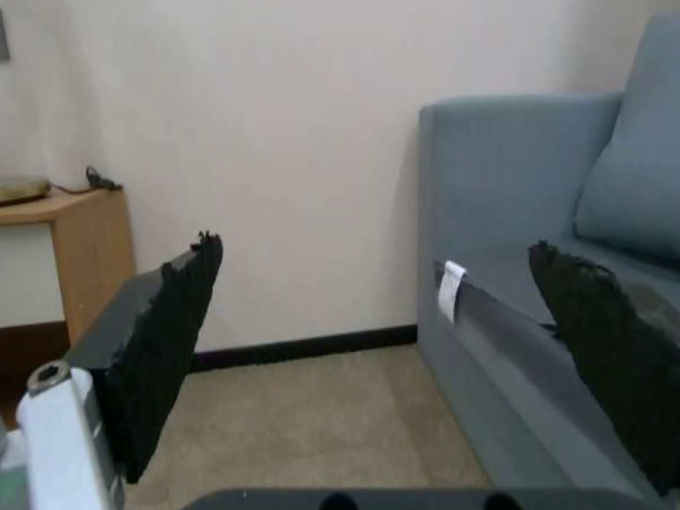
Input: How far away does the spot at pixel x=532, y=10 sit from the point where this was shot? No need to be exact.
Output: 1077 mm
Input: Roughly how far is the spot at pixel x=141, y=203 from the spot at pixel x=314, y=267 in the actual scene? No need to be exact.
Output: 499 mm
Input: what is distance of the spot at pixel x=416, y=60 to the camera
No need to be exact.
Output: 1053 mm
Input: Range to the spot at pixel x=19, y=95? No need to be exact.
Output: 920 mm
